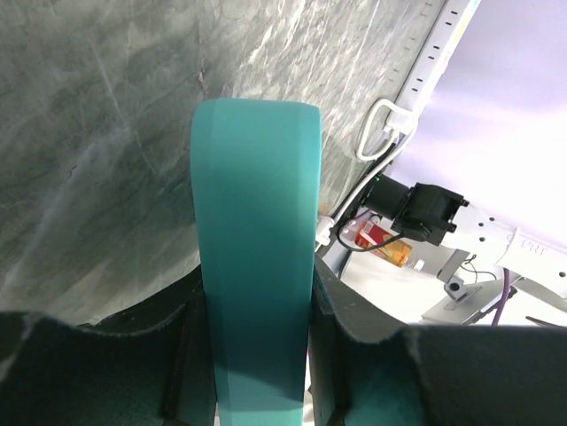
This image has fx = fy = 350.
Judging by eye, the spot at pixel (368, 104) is 0.36 m from the camera.
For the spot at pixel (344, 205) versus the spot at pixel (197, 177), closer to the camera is the spot at pixel (197, 177).
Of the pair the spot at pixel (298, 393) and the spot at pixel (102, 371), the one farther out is the spot at pixel (298, 393).
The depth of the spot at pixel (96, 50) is 0.09 m.
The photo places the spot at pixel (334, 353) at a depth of 0.07 m.
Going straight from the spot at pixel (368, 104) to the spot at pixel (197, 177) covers 0.31 m.
